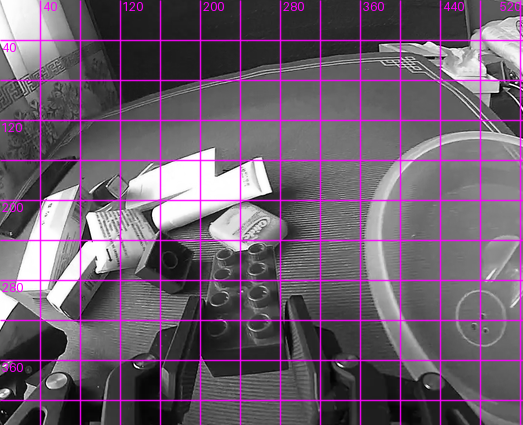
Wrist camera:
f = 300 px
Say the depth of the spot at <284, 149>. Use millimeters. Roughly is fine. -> 290 mm
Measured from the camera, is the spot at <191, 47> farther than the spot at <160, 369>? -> yes
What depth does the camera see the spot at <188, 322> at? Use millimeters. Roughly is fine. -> 98 mm
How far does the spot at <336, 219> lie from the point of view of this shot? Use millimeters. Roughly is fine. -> 210 mm
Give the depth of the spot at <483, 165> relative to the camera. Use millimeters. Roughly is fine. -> 194 mm
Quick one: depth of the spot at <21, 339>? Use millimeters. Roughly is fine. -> 117 mm
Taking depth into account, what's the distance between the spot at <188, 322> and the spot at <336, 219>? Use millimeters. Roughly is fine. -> 141 mm
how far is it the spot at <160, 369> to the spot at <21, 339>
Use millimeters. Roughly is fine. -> 117 mm
